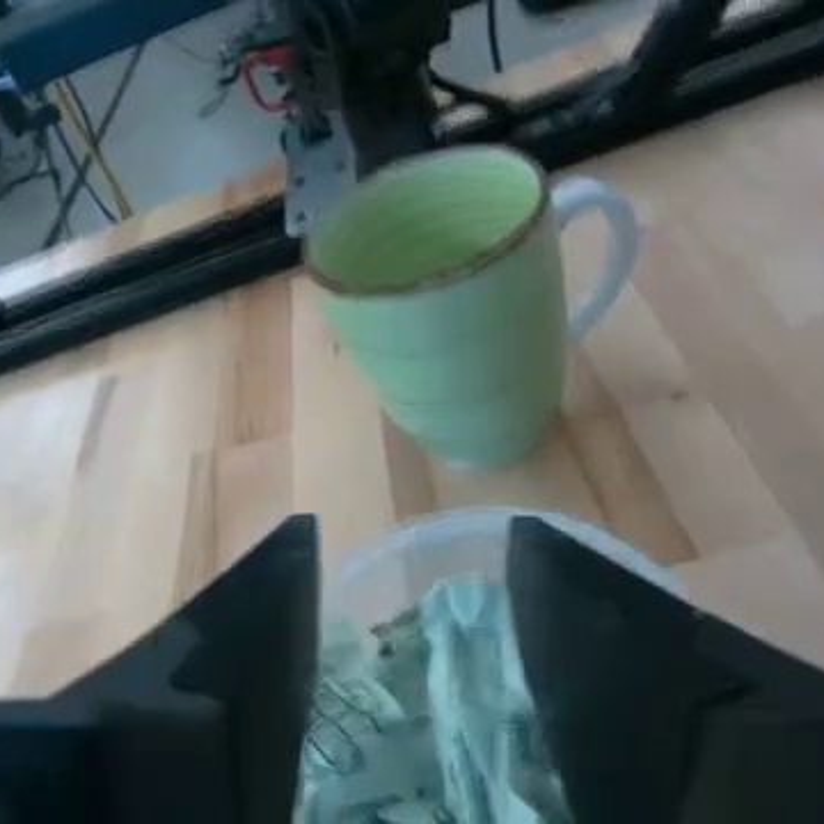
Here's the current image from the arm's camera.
Quick one: depth of the cup at pixel column 429, row 323?
=> 23.6 centimeters
Before grasping the cup at pixel column 429, row 323, what lateral and vertical alignment move is needed?
=> Right by 1.5 centimeters and up by 0.5 centimeters
